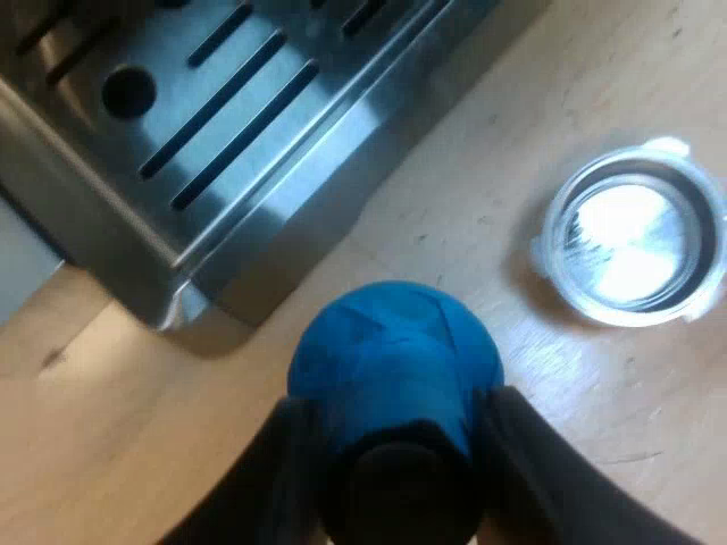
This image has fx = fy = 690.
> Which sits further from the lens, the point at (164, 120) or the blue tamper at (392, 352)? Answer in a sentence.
Comparing the point at (164, 120) and the blue tamper at (392, 352), the more distant object is the point at (164, 120).
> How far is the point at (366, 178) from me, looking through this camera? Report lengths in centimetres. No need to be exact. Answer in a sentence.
The point at (366, 178) sits 25 centimetres from the camera.
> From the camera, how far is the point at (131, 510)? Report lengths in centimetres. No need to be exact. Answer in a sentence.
Seen from the camera, the point at (131, 510) lies at a depth of 27 centimetres.
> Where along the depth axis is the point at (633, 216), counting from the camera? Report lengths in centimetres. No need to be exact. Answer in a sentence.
The point at (633, 216) is at a depth of 26 centimetres.
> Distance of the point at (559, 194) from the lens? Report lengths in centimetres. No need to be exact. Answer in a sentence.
In camera coordinates, the point at (559, 194) has a depth of 25 centimetres.
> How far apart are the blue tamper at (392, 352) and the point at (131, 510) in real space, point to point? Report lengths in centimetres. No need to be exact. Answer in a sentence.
In the real scene, the blue tamper at (392, 352) and the point at (131, 510) are separated by 18 centimetres, point to point.
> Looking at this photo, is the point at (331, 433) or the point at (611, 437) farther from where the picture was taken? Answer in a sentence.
Seen from the camera, of the point at (331, 433) and the point at (611, 437) the further one is the point at (611, 437).
